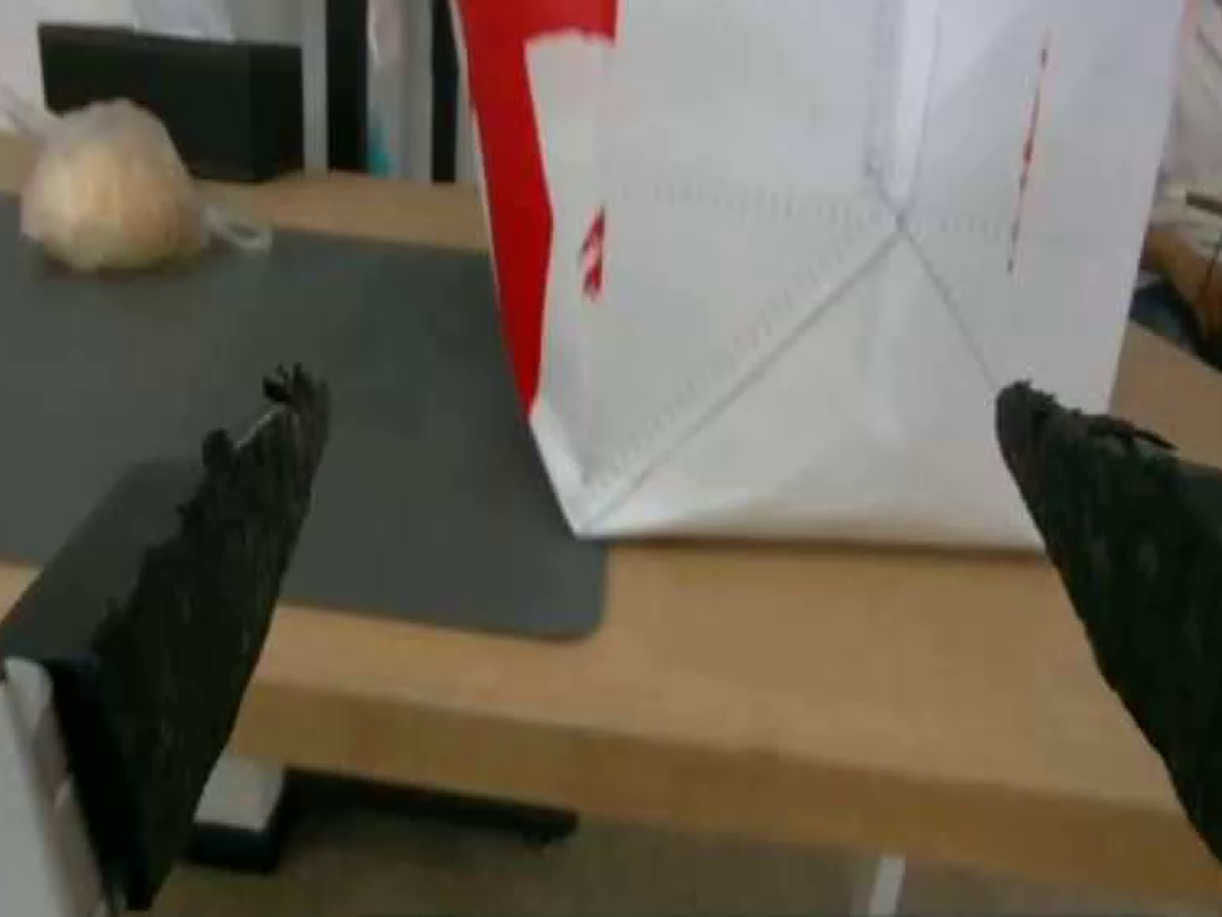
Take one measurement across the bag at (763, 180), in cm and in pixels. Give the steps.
True span ≈ 22.0 cm
Edge pixels: (487, 180), (1154, 180)
Span in the image = 1154 - 487 = 667 px
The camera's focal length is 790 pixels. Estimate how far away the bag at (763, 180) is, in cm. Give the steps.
Distance from the camera = focal length · true span / span in the image = 790 · 22.0 / 667 = 26.1 cm
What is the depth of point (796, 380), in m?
0.259
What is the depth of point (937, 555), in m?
0.283
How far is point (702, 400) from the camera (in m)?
0.260
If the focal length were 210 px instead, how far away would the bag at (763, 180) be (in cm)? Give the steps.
Distance from the camera = focal length · true span / span in the image = 210 · 22.0 / 667 = 6.9 cm
